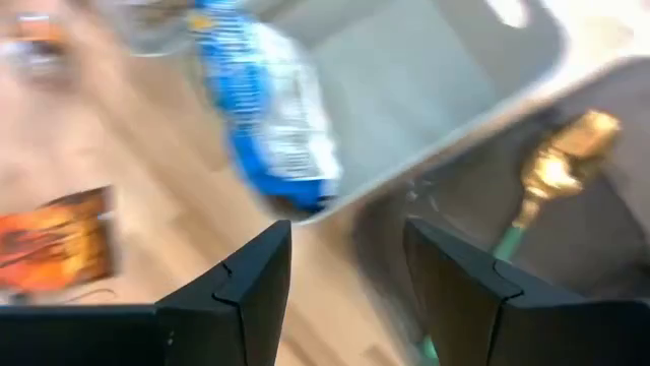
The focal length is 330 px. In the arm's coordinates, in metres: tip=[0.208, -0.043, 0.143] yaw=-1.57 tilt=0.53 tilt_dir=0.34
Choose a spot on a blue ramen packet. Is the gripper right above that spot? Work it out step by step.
Blue ramen packet: at (276, 122)
Going straight down, the gripper lands at: (374, 232)
Offset right in the picture ≈ -0.046 m
Offset up in the picture ≈ 0.059 m
Picture right, in the arm's axes = (cos(yaw), sin(yaw)) = (cos(-1.57), sin(-1.57)) = (0.001, -1.000)
Picture up, in the arm's axes = (-sin(yaw), cos(yaw)) = (1.000, 0.001)
Move = offset right × picture right + offset up × picture up = -0.046 × (0.001, -1.000) + 0.059 × (1.000, 0.001) = (0.059, 0.046) m
New position = tip + move = (0.208, -0.043) + (0.059, 0.046) = (0.267, 0.003) m
Length of the move = √(0.059² + 0.046²) = 0.075 m
Lined up (within 0.02 m)? 0.075 ≥ 0.02, so no
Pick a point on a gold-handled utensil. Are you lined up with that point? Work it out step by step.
Gold-handled utensil: at (559, 168)
Going straight down, the gripper lands at: (374, 232)
Offset right in the picture ≈ 0.127 m
Offset up in the picture ≈ 0.043 m
Picture right, in the arm's axes = (cos(yaw), sin(yaw)) = (cos(-1.57), sin(-1.57)) = (0.001, -1.000)
Picture up, in the arm's axes = (-sin(yaw), cos(yaw)) = (1.000, 0.001)
Move = offset right × picture right + offset up × picture up = 0.127 × (0.001, -1.000) + 0.043 × (1.000, 0.001) = (0.043, -0.127) m
New position = tip + move = (0.208, -0.043) + (0.043, -0.127) = (0.251, -0.170) m
Length of the move = √(0.043² + (-0.127)²) = 0.134 m
Lined up (within 0.02 m)? 0.134 ≥ 0.02, so no
